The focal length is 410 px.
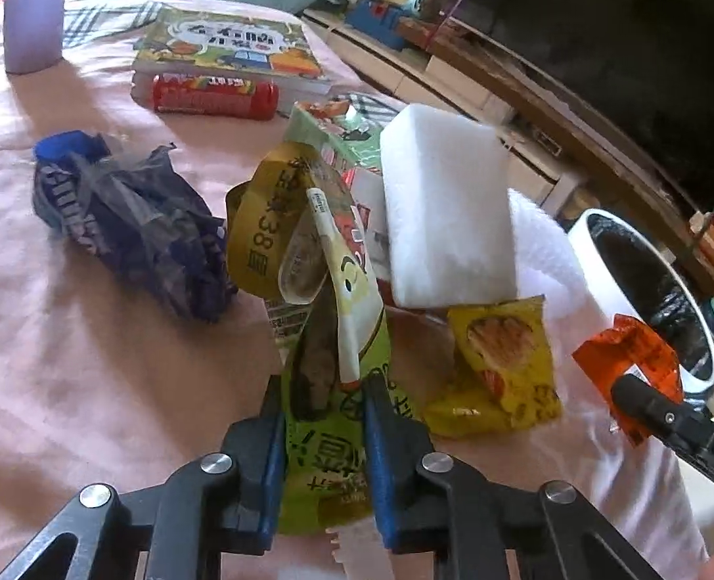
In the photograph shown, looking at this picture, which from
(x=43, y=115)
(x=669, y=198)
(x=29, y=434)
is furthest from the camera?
(x=669, y=198)

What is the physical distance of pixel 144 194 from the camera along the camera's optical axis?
137 millimetres

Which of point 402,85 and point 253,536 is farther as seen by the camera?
point 402,85

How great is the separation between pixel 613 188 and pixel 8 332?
1.119 m

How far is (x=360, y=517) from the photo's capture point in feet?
0.360

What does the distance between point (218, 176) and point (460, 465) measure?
8.03 inches

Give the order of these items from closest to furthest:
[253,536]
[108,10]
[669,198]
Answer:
[253,536] < [108,10] < [669,198]

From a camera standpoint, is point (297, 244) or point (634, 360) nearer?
point (297, 244)

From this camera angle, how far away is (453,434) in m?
0.156

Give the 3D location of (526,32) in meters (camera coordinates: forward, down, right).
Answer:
(0.985, -0.774, 0.535)

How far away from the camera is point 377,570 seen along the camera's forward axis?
114mm

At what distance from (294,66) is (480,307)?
259mm

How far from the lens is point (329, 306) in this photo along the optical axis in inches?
4.26

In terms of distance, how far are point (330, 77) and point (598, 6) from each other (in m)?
1.033

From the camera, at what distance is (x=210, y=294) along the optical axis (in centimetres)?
14.7

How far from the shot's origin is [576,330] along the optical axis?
0.751 ft

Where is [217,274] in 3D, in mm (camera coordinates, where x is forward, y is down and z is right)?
(147, -6, -52)

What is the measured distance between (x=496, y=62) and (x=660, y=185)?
609 mm

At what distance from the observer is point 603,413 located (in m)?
0.198

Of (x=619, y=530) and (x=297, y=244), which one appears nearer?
(x=297, y=244)

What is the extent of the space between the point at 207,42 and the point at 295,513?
0.350 meters

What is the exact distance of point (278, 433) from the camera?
0.089 metres

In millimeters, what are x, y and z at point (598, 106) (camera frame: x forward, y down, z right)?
(941, -520, 711)
